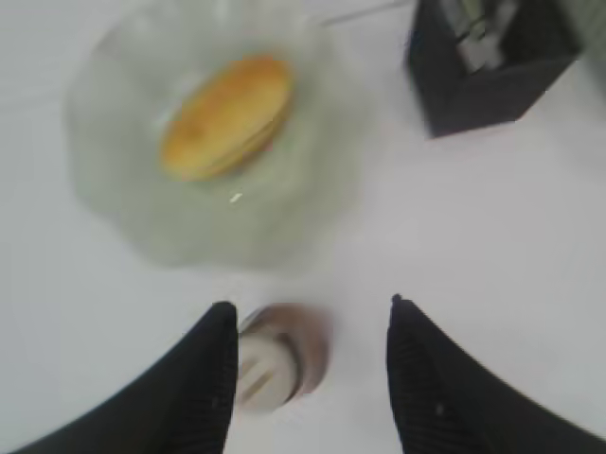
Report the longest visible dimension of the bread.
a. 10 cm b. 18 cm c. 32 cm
a
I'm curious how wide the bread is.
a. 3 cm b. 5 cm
b
